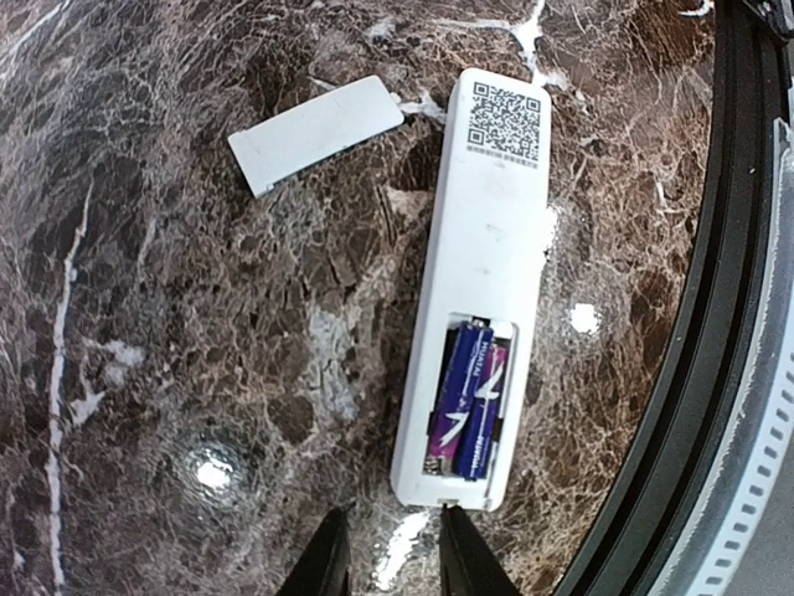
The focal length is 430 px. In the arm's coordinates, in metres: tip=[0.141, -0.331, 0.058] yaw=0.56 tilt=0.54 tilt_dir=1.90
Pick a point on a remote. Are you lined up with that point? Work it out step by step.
Remote: pixel (484, 236)
Spot straight below the gripper: (377, 470)
Offset right in the picture ≈ 0.033 m
Offset up in the picture ≈ 0.076 m
Picture right, in the arm's axes = (cos(yaw), sin(yaw)) = (cos(0.56), sin(0.56)) = (0.847, 0.531)
Picture up, in the arm's axes = (-sin(yaw), cos(yaw)) = (-0.531, 0.847)
Move = offset right · picture right + offset up · picture up = 0.033 · (0.847, 0.531) + 0.076 · (-0.531, 0.847) = (-0.012, 0.082) m
Goal = tip + move = (0.141, -0.331) + (-0.012, 0.082) = (0.129, -0.249) m
Length of the move = √((-0.012)² + 0.082²) = 0.083 m
Lined up (within 0.02 m)? 0.083 ≥ 0.02, so no
